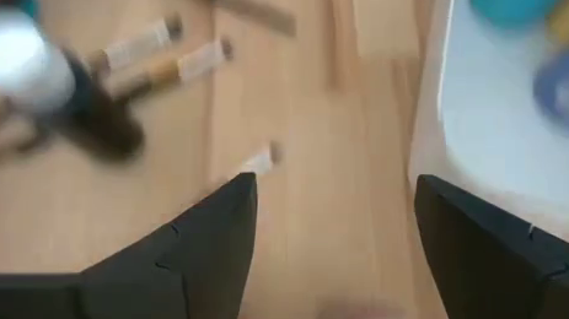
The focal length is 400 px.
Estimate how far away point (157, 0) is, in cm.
26.7
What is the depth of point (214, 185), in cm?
22.9
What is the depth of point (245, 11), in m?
0.27
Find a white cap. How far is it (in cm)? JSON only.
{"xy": [17, 66], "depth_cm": 13.9}
